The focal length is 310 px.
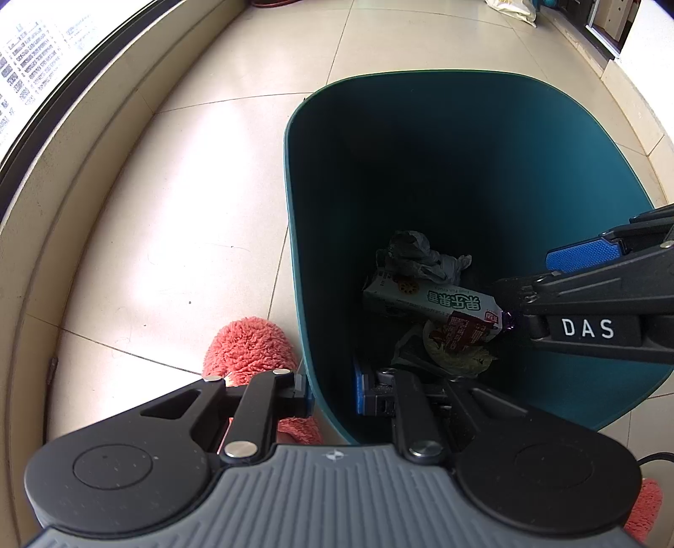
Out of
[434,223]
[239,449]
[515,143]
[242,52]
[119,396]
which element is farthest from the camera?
[242,52]

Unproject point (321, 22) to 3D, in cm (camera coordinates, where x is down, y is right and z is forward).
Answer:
(-79.9, -4.3, 73.4)

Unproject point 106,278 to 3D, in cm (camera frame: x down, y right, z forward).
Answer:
(-1.2, -43.4, 49.3)

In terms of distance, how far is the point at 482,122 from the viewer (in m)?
0.214

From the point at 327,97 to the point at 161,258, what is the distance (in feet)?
1.428

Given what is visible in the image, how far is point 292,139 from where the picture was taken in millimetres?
162

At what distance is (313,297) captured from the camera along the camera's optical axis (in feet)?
0.465

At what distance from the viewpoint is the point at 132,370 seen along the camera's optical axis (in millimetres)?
432

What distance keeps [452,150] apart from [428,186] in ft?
0.168

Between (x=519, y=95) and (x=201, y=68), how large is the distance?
881 mm

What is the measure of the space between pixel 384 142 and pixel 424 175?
0.063m

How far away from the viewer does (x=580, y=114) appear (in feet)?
0.523

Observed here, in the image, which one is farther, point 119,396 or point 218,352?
point 119,396

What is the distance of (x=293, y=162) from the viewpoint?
15.6 cm

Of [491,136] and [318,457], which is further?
[491,136]

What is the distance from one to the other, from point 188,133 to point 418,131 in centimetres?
57.7

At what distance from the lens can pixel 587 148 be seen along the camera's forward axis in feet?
0.555

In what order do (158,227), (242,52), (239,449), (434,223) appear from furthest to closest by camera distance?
(242,52) > (158,227) > (434,223) > (239,449)

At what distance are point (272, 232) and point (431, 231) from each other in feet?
0.797

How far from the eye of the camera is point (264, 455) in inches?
2.43

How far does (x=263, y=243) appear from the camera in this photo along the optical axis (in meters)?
0.479

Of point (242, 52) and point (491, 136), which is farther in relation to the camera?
point (242, 52)

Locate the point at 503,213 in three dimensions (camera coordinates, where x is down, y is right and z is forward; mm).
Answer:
(-76, 179, 303)
